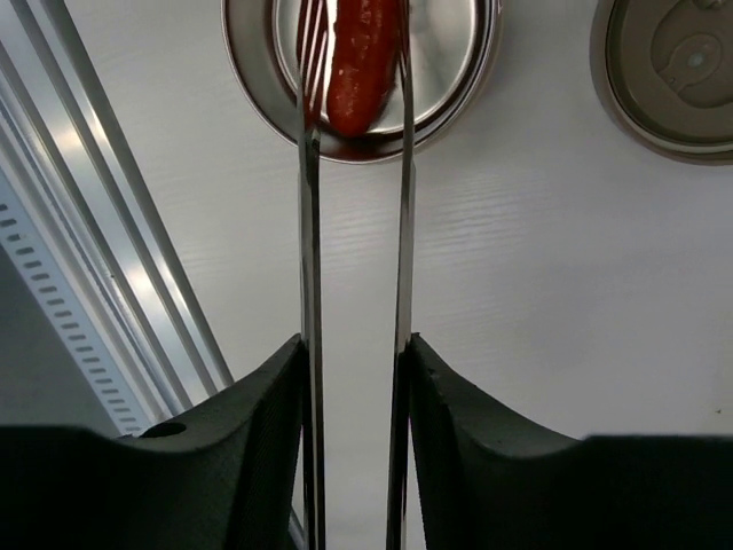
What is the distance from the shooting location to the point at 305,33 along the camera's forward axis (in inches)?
8.08

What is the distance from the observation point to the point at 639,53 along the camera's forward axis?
197mm

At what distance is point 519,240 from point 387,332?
0.10 m

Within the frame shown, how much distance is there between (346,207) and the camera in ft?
0.87

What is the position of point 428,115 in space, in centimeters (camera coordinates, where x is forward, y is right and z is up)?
(21.7, 3.0, 7.9)

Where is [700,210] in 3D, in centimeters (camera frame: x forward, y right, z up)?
(22.9, 17.2, 3.5)

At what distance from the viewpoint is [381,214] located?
26.4 cm

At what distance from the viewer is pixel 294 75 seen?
22.5 centimetres

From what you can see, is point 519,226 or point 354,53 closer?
point 354,53

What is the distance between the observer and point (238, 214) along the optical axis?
0.926 feet

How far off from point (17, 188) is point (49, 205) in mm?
25

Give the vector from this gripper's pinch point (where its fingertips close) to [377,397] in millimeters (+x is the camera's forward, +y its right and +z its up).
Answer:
(180, 12, -66)

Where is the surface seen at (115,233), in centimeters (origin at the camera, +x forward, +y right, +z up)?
(30.7, -17.3, 3.1)

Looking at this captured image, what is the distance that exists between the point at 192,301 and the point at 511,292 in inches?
8.62

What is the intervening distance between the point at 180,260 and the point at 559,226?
243 millimetres

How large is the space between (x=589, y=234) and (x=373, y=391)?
0.18 metres

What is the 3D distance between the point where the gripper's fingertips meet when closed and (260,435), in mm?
78

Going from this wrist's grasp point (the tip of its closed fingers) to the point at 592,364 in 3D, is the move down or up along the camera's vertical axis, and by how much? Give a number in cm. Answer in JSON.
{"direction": "down", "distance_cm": 3.4}

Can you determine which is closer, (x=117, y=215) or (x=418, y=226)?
(x=418, y=226)

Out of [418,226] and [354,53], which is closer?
[354,53]

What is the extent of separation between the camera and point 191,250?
30.2cm

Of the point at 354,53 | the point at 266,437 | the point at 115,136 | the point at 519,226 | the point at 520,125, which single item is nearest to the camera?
the point at 266,437

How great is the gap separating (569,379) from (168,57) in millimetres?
310

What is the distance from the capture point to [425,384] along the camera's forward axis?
9.9 centimetres

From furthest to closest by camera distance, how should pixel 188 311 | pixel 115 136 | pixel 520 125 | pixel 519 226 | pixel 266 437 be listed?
pixel 188 311 → pixel 115 136 → pixel 519 226 → pixel 520 125 → pixel 266 437

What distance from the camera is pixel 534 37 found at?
20.8 centimetres

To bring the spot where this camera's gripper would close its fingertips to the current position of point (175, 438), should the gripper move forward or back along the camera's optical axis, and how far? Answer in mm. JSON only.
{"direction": "back", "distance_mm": 84}
